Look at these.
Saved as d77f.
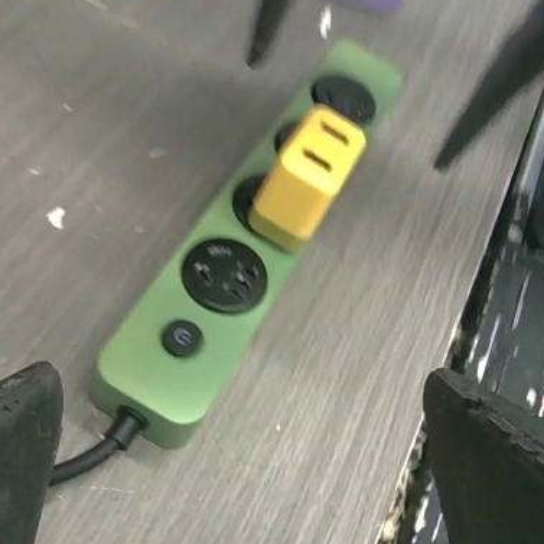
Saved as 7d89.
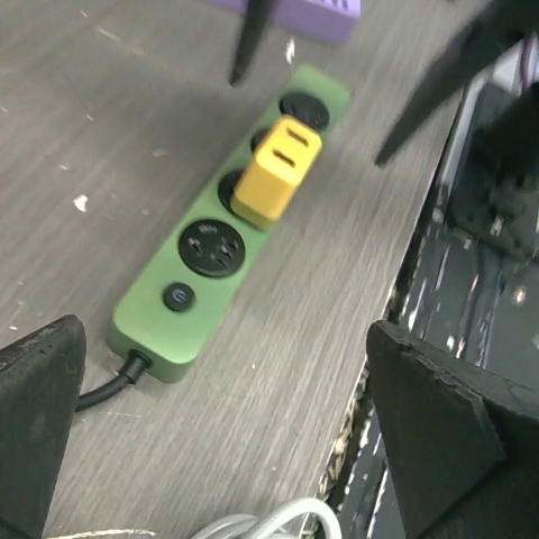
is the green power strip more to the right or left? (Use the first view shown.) Left
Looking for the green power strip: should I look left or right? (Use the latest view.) Left
